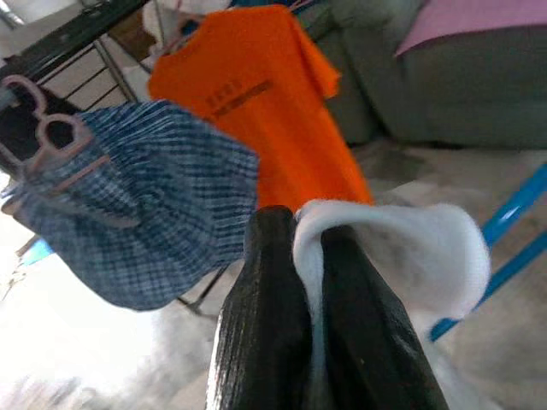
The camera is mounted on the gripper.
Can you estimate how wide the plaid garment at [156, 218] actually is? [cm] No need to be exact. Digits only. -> 35
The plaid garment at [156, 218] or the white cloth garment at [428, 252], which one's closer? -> white cloth garment
